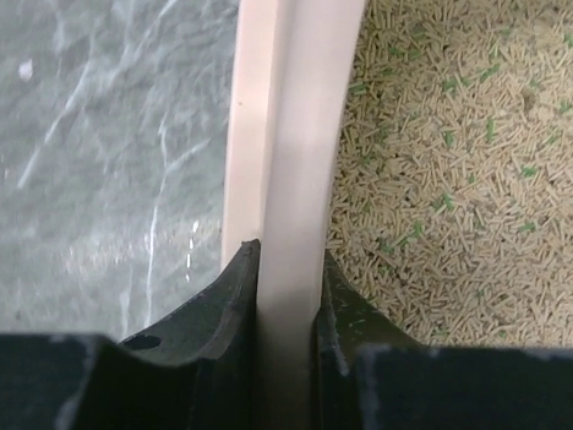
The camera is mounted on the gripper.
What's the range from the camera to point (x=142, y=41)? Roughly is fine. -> Approximately 0.28 meters.
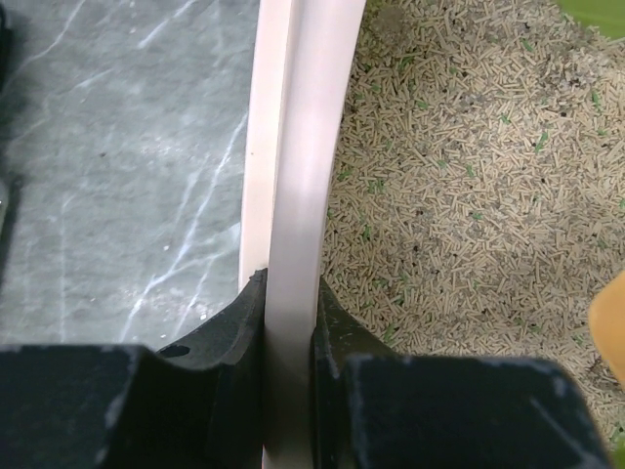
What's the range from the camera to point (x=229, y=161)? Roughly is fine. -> Approximately 0.24 meters.
